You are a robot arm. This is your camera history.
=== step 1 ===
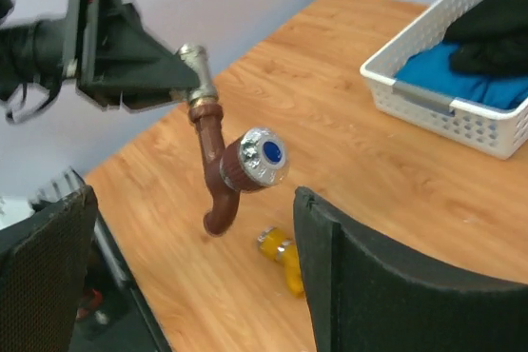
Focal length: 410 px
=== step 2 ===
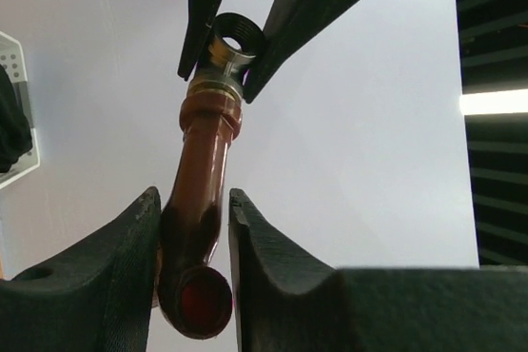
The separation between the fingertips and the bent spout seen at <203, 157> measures 0.017 meters.
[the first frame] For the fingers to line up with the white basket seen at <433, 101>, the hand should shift 0.270 meters to the right.
